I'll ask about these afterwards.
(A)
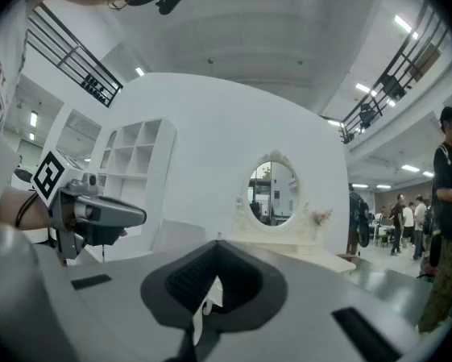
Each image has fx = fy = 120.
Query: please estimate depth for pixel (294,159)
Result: The camera is 105.4 centimeters from pixel (294,159).
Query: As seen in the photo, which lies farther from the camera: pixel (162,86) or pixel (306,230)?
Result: It would be pixel (162,86).
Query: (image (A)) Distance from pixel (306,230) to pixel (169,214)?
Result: Estimated: 126.1 centimeters.
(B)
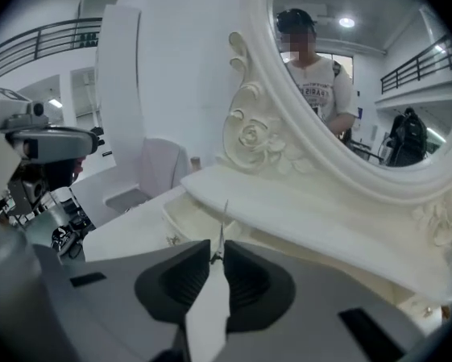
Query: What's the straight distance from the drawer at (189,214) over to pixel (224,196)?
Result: About 11.2 centimeters apart.
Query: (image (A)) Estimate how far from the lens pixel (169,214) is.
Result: I'd estimate 110.4 centimeters.
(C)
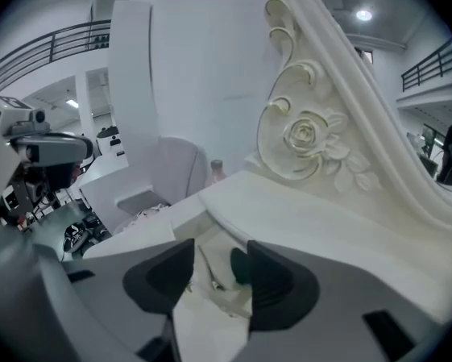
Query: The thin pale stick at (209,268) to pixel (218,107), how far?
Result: Roughly 36.7 centimeters in a straight line.
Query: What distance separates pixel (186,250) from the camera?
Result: Around 8.4 centimeters.
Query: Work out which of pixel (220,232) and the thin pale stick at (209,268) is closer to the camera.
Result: That's the thin pale stick at (209,268).
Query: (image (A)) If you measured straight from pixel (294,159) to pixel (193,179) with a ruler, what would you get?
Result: My estimate is 98.8 centimeters.
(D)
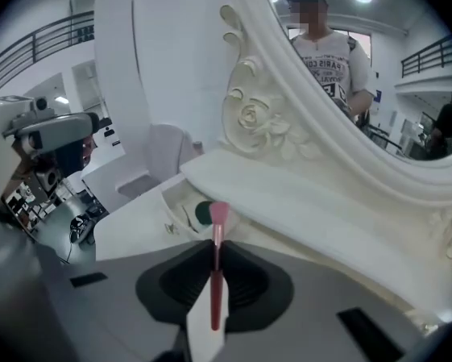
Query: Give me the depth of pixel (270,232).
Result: I'd say 22.9 centimeters.
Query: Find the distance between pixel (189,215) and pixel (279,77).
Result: About 30.6 centimeters, straight-line.
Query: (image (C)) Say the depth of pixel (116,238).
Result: Maybe 21.0 centimeters.
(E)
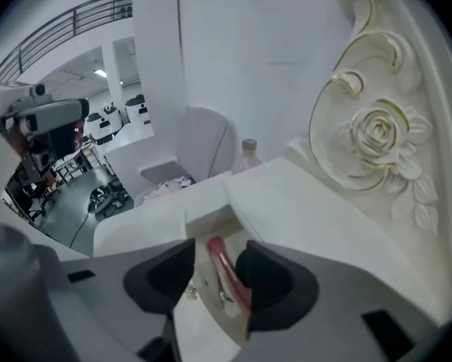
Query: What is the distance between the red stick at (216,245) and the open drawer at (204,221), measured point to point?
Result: roughly 4.5 centimeters
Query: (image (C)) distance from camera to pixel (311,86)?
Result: It's roughly 12.2 centimeters from the lens.
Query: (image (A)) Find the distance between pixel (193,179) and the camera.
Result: About 115.4 centimeters from the camera.
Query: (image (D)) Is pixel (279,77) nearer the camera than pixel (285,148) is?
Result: Yep.
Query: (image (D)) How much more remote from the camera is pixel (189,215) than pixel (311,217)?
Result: 11.1 centimeters more distance.
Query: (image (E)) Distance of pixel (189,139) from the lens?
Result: Roughly 62.0 centimeters.
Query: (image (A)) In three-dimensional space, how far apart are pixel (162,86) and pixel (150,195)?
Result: Straight line: 184.6 centimeters.
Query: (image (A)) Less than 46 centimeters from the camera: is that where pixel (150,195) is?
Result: Nope.
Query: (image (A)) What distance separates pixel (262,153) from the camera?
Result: The depth is 109.0 centimeters.
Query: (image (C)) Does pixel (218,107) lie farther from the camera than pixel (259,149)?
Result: Yep.
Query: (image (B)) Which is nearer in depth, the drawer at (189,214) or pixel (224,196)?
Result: Pixel (224,196) is closer to the camera.
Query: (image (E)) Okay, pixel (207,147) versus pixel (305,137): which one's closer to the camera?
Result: Pixel (305,137), I think.
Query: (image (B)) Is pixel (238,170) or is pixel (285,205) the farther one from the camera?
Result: Pixel (238,170) is deeper.
